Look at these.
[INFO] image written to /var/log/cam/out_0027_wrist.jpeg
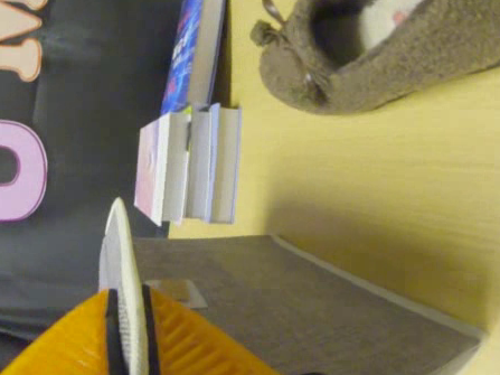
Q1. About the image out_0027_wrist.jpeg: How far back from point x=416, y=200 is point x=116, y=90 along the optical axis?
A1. Approximately 0.580 meters.

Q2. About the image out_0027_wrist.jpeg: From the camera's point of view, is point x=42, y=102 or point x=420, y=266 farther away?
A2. Point x=42, y=102.

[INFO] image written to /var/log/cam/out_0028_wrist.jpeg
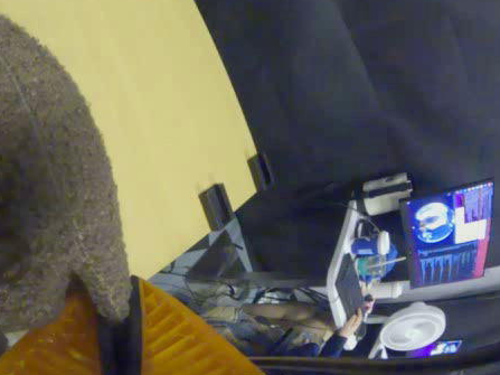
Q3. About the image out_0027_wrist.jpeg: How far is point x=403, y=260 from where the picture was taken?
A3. Approximately 0.236 meters.

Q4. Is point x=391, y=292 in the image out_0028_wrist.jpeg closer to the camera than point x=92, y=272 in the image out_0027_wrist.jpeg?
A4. No.

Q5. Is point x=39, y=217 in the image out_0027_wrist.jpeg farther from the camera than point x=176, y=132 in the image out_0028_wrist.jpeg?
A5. Yes.

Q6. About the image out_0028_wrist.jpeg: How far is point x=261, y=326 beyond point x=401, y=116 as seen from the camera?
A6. Approximately 0.210 meters.

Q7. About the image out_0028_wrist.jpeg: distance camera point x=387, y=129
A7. Approximately 1.123 meters.

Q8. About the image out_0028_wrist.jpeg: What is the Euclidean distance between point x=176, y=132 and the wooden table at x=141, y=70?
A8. Approximately 0.128 meters.

